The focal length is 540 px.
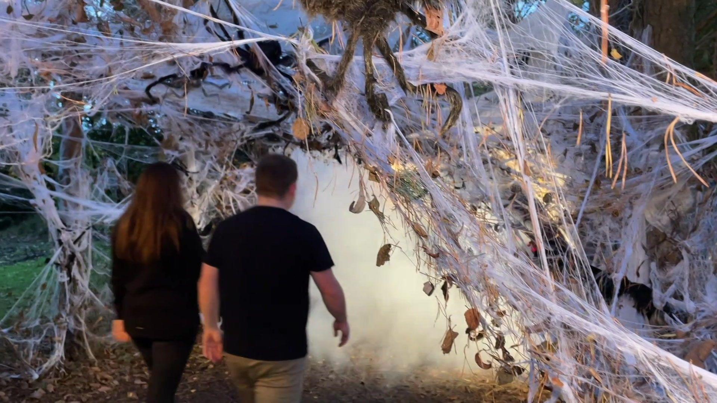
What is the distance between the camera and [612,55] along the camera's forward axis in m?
3.01

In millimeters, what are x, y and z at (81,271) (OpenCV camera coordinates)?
(-2488, 629, 4887)

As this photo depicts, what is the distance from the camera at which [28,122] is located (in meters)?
4.13

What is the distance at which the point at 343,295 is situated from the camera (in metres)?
2.45

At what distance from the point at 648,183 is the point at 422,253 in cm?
190

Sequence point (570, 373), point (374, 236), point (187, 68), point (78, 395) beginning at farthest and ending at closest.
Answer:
point (374, 236), point (78, 395), point (187, 68), point (570, 373)

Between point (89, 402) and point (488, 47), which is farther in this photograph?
point (89, 402)

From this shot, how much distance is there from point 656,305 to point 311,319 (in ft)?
10.7

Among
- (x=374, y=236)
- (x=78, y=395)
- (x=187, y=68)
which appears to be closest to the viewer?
(x=187, y=68)

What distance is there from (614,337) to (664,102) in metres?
1.19

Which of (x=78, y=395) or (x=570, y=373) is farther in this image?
(x=78, y=395)

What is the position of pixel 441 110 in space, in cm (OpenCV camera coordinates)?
(57, -63, 375)

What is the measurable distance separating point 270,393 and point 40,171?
3145mm

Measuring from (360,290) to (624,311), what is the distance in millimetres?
2515

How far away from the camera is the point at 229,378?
5.04 metres

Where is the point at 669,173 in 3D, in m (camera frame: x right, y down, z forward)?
(2.38, -0.21, 4.17)

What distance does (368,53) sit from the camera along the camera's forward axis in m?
2.82

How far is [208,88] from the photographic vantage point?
4.61 metres

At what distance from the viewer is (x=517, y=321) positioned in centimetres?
282

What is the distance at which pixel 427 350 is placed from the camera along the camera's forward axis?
5.36m

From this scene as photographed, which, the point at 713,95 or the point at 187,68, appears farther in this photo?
the point at 187,68

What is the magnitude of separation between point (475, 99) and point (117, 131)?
4.37 m

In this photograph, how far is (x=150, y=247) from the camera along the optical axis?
2586 millimetres
